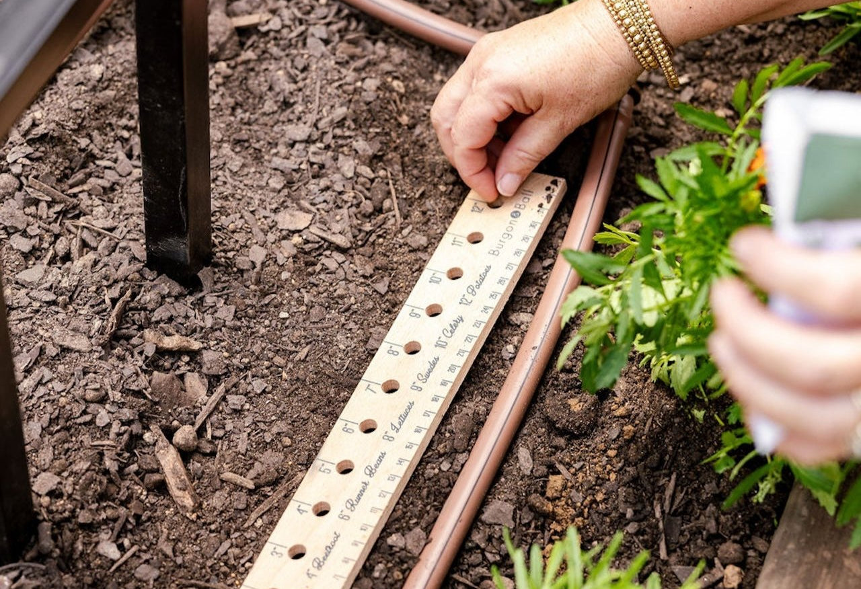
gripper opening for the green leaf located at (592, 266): 1.4cm
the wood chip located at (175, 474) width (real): 1.2cm
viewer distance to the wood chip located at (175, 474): 78.1cm
